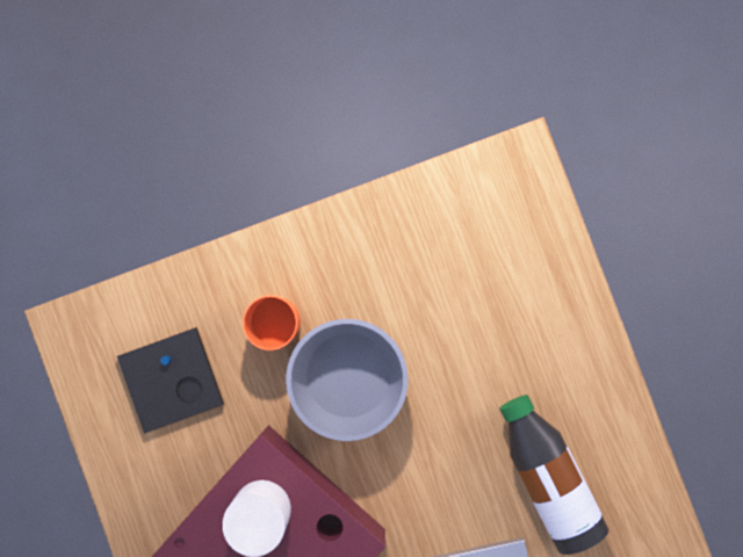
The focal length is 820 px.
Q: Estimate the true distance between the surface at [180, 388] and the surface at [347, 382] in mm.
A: 162
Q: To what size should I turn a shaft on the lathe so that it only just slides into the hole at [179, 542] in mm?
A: 9
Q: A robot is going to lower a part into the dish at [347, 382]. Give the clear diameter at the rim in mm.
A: 102
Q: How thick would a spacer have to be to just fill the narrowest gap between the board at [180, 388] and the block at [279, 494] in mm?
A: 45
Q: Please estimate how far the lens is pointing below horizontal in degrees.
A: 89
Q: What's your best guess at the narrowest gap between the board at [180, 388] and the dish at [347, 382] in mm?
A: 73
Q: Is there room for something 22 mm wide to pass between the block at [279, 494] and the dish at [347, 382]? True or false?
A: true
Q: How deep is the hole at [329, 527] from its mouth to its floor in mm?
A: 38
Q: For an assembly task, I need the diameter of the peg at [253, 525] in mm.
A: 52
